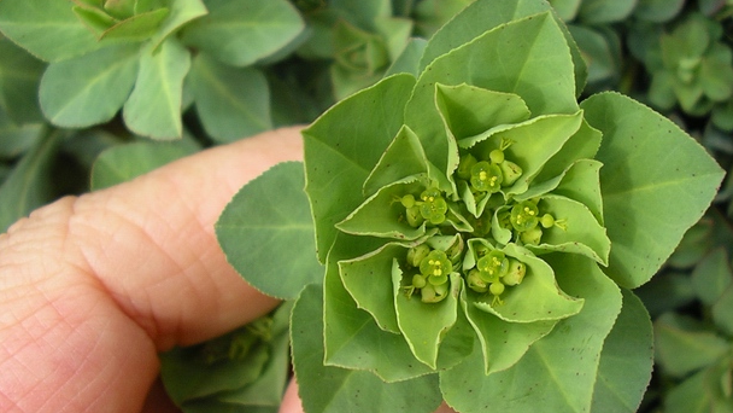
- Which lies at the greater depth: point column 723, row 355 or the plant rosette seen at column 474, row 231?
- point column 723, row 355
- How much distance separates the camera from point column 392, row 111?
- approximately 10.8 centimetres
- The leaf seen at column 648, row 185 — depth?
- approximately 11.0 centimetres
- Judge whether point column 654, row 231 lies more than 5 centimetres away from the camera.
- yes
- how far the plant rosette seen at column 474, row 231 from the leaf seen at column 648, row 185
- approximately 1.7 centimetres
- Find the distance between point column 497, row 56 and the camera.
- approximately 10.8 centimetres
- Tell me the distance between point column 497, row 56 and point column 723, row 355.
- approximately 6.1 centimetres
